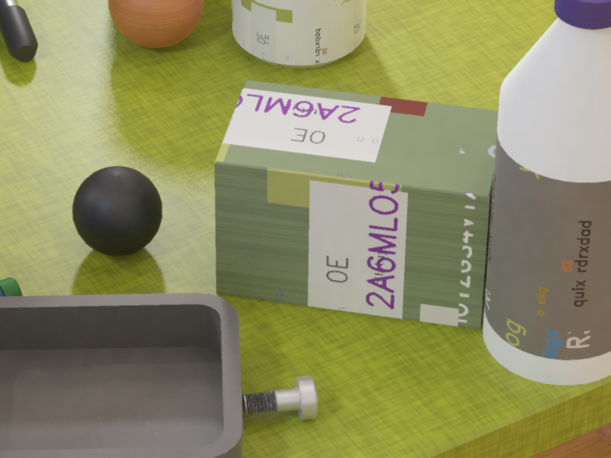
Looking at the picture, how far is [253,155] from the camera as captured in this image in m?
1.14

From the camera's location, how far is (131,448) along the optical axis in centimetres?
106.0

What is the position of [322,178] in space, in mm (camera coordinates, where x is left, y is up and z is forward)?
(-8, 23, 1130)

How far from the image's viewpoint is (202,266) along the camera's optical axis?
120.0cm

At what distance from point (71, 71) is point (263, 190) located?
0.22 meters

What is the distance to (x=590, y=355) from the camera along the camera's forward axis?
3.700ft

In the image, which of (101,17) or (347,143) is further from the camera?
(101,17)

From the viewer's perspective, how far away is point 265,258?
3.821 ft

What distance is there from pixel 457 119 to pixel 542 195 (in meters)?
0.10

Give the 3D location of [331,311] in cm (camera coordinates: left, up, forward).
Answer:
(-1.2, -3.8, 117.5)

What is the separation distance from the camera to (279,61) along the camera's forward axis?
1.32m

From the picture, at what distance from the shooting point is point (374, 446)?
1.10 m

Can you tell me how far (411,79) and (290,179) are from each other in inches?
8.24

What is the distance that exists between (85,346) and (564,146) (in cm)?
24.3

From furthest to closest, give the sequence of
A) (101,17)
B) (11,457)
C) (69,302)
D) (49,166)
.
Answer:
(101,17)
(49,166)
(69,302)
(11,457)

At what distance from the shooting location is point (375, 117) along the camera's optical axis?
1164mm

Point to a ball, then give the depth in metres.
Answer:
(117, 211), 1.177 metres

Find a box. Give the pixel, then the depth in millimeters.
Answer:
(356, 203), 1135 millimeters

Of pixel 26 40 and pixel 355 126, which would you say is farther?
pixel 26 40
